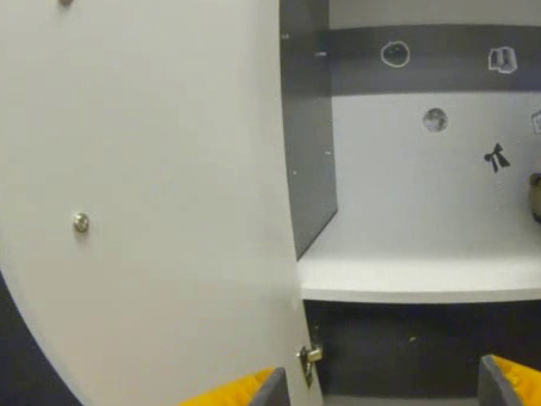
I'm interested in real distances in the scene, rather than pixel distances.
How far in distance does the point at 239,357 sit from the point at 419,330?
37.8 centimetres

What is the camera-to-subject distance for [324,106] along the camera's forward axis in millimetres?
484

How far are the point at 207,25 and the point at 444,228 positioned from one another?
40.1 centimetres

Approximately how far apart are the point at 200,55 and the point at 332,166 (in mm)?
355

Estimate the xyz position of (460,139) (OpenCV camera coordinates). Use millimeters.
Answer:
(252, -97, 458)

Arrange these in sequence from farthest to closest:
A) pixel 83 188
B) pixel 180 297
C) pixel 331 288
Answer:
pixel 331 288 > pixel 180 297 > pixel 83 188

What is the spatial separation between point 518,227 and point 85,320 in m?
0.48

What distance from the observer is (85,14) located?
0.12 m

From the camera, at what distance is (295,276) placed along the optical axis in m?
0.35

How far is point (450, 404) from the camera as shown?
1.197ft

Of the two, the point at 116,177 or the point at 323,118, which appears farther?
the point at 323,118

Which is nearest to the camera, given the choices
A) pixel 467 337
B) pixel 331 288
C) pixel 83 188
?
pixel 83 188

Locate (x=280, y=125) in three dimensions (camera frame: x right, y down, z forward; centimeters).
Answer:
(0.6, -7.2, 30.9)

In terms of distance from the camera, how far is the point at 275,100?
297 millimetres

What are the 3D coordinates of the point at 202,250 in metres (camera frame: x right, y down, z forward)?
(-0.040, 0.030, 0.215)

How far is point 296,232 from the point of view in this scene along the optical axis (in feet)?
1.34

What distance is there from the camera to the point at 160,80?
6.84 inches

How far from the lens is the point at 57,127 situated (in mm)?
123

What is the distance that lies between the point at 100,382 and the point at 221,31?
22.4 centimetres

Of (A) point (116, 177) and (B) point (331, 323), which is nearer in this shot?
(A) point (116, 177)

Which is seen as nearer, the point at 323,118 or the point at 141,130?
the point at 141,130

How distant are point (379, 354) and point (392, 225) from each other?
0.21 m

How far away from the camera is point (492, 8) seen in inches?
15.33
